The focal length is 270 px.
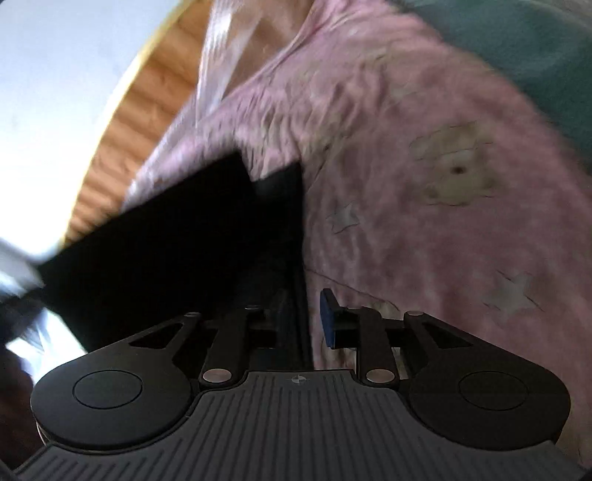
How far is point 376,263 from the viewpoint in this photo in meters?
0.171

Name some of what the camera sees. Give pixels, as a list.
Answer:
- garment (185, 240)

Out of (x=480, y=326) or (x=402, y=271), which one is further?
(x=402, y=271)

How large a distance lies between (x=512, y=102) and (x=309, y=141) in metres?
0.191

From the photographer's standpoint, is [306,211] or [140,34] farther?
[140,34]

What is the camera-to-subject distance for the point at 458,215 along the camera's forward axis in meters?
0.143

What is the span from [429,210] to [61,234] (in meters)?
1.195

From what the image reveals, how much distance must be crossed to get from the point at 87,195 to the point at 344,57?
821mm

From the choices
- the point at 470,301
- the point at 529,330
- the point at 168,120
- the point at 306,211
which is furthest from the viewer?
the point at 168,120

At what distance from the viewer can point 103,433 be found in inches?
1.33

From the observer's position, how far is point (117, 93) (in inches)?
18.23

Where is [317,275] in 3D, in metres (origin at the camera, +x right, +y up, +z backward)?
(0.010, -0.027, -0.199)

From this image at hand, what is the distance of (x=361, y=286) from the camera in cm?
17.2

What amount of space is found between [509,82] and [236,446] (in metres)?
0.245

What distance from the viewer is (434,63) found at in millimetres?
194

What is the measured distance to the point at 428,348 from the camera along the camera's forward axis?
0.068 meters

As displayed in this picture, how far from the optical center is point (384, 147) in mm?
201

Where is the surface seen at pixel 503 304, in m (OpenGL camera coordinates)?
(0.099, -0.033, -0.110)
